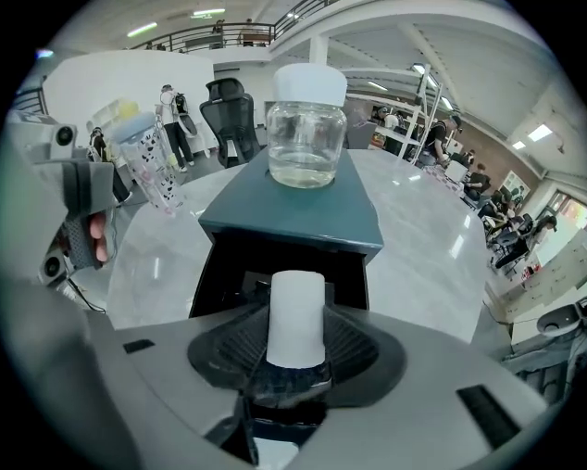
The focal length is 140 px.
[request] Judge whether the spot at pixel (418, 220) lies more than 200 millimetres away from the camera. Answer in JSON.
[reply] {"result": true}
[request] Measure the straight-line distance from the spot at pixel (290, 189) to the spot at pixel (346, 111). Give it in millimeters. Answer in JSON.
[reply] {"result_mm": 1867}
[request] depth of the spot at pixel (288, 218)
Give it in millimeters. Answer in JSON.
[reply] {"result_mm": 113}
